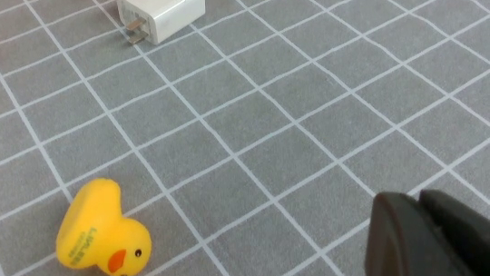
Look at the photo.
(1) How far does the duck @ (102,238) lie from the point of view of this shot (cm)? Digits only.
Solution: 26.3
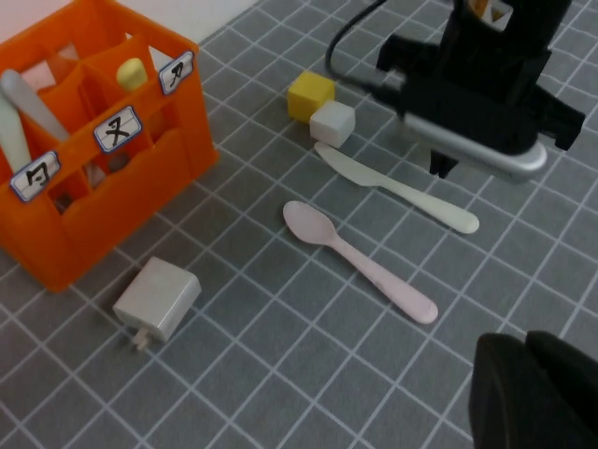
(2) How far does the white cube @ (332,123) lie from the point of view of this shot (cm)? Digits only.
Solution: 55.8
